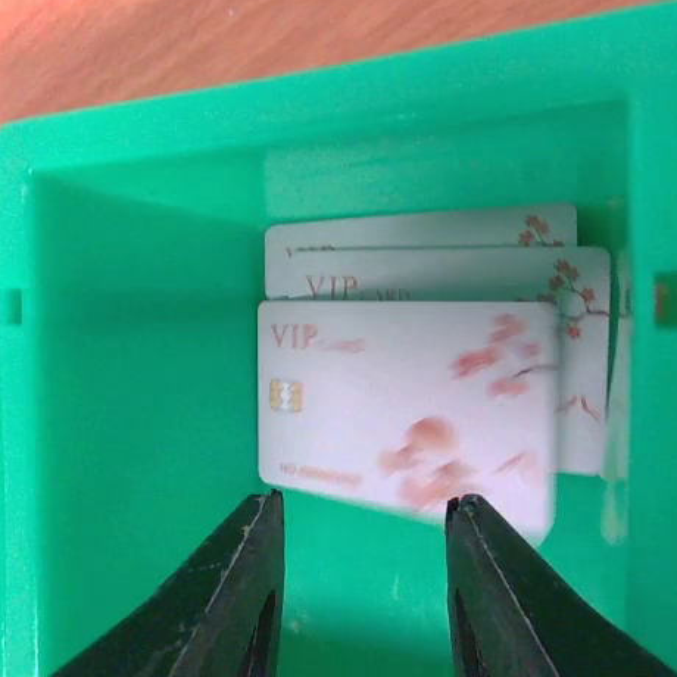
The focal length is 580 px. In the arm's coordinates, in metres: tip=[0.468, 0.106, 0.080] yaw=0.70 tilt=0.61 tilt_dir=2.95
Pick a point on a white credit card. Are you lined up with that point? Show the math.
White credit card: pixel (549, 224)
Going straight down, the gripper lands at: (454, 456)
Error right in the image ≈ 0.023 m
Error up in the image ≈ 0.057 m
Image right, in the arm's axes = (cos(yaw), sin(yaw)) = (cos(0.70), sin(0.70)) = (0.765, 0.644)
Image up, in the arm's axes = (-sin(yaw), cos(yaw)) = (-0.644, 0.765)
Move = error right × image right + error up × image up = 0.023 × (0.765, 0.644) + 0.057 × (-0.644, 0.765) = (-0.019, 0.058) m
Target = tip + move = (0.468, 0.106) + (-0.019, 0.058) = (0.449, 0.164) m
Distance to move = √((-0.019)² + 0.058²) = 0.061 m
Lined up (within 0.02 m)? 0.061 ≥ 0.02, so no
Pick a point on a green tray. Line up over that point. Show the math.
Green tray: pixel (102, 323)
Going straight down, the gripper lands at: (454, 456)
Error right in the image ≈ -0.058 m
Error up in the image ≈ 0.033 m
Image right, in the arm's axes = (cos(yaw), sin(yaw)) = (cos(0.70), sin(0.70)) = (0.765, 0.644)
Image up, in the arm's axes = (-sin(yaw), cos(yaw)) = (-0.644, 0.765)
Move = error right × image right + error up × image up = -0.058 × (0.765, 0.644) + 0.033 × (-0.644, 0.765) = (-0.066, -0.012) m
Target = tip + move = (0.468, 0.106) + (-0.066, -0.012) = (0.402, 0.094) m
Distance to move = √((-0.066)² + (-0.012)²) = 0.067 m
Lined up to begin with (within 0.02 m)? 0.067 ≥ 0.02, so no
